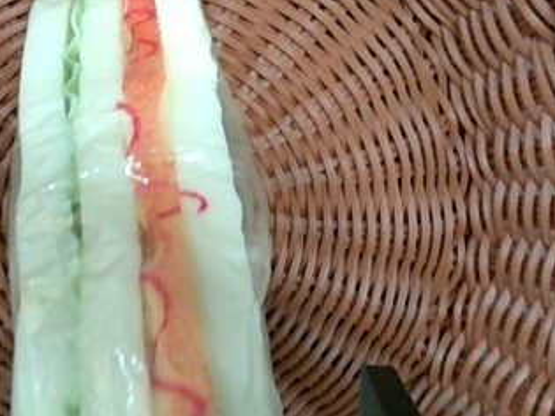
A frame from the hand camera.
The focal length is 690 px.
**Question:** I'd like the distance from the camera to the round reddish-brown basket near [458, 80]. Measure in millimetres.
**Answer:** 226

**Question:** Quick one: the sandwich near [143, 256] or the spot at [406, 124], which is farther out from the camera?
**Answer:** spot at [406, 124]

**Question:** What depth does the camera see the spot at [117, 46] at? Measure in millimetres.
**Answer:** 148

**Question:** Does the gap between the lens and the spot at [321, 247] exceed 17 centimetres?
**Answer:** yes

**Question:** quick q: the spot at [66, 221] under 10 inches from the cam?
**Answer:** yes

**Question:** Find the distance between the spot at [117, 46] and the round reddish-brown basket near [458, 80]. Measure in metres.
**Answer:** 0.12

